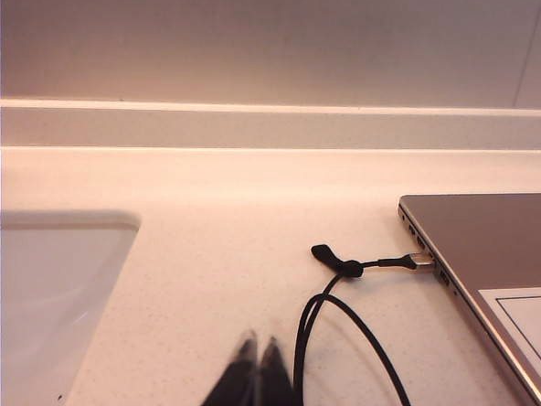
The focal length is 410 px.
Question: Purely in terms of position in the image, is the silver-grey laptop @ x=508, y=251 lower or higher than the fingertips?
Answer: higher

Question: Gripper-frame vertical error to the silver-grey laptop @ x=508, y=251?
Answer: 11.0 cm down

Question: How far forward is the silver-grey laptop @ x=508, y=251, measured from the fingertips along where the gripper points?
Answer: 18.2 cm

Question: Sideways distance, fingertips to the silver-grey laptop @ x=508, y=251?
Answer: 16.0 cm right

